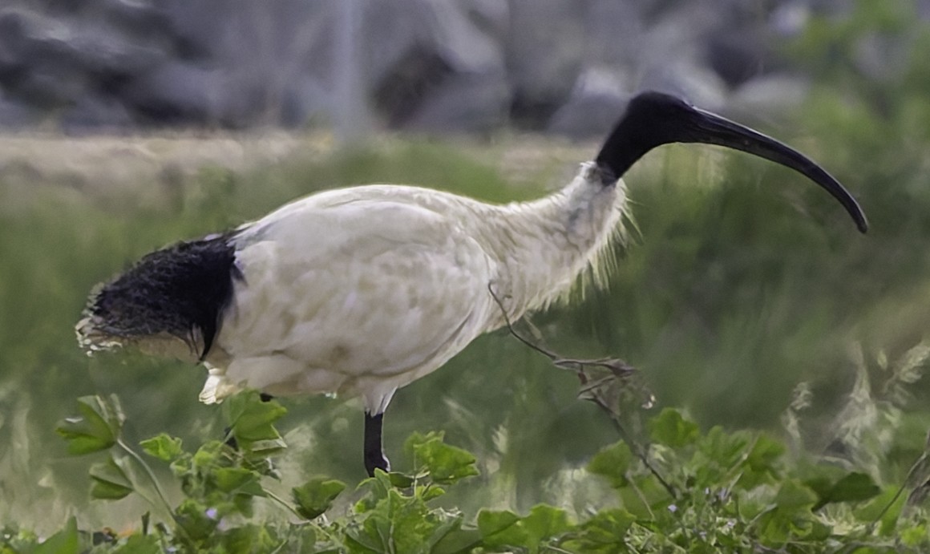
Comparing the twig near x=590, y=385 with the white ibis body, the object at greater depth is the white ibis body.
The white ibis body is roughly 0.23 m across.
